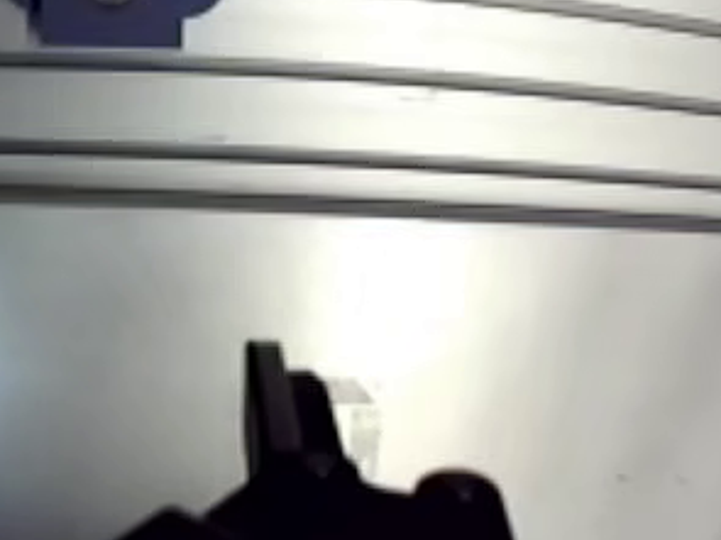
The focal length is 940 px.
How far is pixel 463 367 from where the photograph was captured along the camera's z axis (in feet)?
1.962

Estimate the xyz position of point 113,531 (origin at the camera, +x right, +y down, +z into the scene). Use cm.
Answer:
(-16.2, 17.8, 60.0)

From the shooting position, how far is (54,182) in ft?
1.671

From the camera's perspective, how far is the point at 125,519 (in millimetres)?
596

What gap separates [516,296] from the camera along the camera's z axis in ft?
1.917

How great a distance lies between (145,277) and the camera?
0.532 meters

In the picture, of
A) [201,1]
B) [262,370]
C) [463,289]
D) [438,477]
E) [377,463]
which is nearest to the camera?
[438,477]

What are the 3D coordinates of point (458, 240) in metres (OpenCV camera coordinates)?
(0.059, -0.017, 0.562)

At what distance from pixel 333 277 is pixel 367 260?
2.3 cm

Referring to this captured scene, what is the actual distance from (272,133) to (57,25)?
0.445 feet

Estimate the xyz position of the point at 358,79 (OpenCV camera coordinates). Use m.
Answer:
(0.000, -0.107, 0.525)

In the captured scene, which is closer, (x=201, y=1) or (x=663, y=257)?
(x=201, y=1)

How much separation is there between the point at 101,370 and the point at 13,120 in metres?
0.160

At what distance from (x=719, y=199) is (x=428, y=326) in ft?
0.724

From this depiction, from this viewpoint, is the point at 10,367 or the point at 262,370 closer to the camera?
the point at 262,370

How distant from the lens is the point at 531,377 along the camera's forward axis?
611 mm

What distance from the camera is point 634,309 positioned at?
0.606 m

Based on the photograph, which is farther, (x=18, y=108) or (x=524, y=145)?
(x=524, y=145)

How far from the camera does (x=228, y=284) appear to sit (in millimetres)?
544

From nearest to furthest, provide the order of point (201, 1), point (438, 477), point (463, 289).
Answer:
1. point (438, 477)
2. point (201, 1)
3. point (463, 289)

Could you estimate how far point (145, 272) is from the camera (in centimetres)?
53.1

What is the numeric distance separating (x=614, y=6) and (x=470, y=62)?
0.328ft
